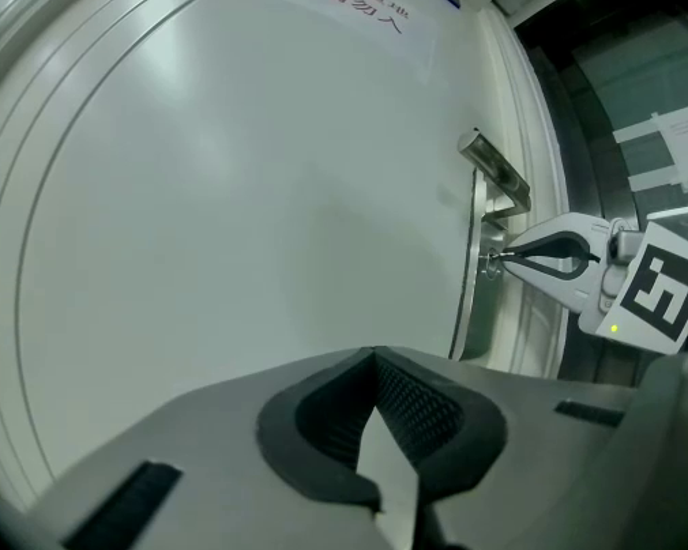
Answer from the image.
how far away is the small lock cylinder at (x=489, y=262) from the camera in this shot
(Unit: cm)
21.2 centimeters from the camera.

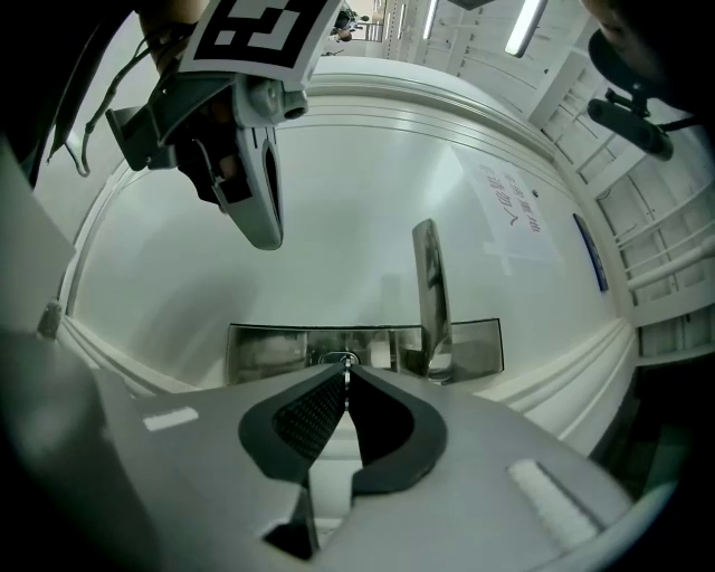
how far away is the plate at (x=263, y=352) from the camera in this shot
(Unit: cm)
15.6 centimeters from the camera.

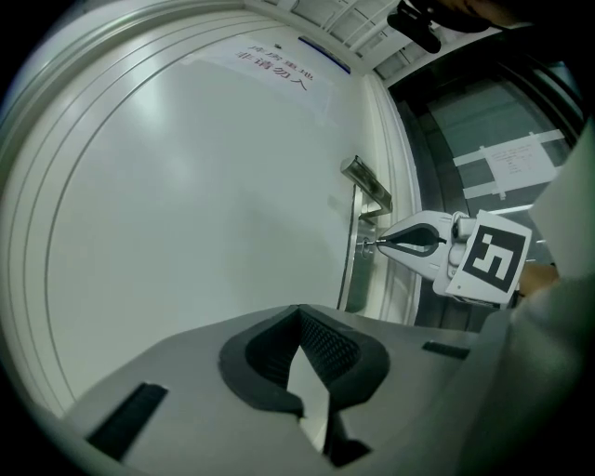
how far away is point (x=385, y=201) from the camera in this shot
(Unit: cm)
20.2 centimeters from the camera.

